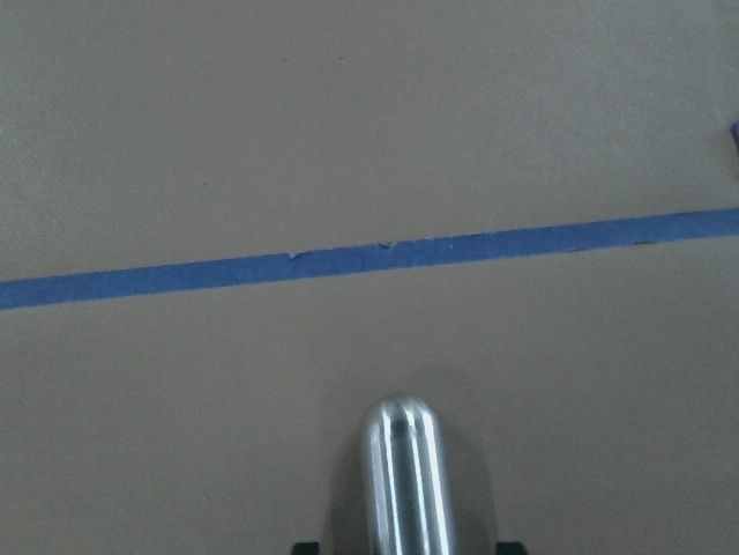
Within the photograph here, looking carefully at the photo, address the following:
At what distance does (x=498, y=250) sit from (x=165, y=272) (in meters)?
0.115

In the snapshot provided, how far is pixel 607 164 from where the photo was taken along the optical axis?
7.67 inches

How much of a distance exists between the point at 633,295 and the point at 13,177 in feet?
0.732

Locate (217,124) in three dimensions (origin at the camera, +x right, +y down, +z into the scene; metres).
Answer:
(-0.057, -0.058, 0.200)

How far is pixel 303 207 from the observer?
191 mm

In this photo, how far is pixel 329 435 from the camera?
0.169 meters

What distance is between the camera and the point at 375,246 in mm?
186

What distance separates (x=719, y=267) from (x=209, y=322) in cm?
17.4

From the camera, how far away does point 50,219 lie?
19.0 centimetres

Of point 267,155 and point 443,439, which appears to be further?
point 267,155

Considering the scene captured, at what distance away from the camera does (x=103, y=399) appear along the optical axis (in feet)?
0.566

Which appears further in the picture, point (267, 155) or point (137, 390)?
point (267, 155)

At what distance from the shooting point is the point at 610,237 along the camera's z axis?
0.187 m

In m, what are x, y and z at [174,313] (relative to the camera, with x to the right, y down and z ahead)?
(-0.065, 0.011, 0.180)

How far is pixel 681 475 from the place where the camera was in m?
0.165

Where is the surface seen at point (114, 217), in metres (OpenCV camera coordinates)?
(-0.090, -0.022, 0.190)

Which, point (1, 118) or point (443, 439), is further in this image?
point (1, 118)

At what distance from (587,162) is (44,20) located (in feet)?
0.718

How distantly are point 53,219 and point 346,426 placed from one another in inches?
4.97

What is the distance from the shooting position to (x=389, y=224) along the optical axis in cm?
18.9

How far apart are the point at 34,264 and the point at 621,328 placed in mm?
201
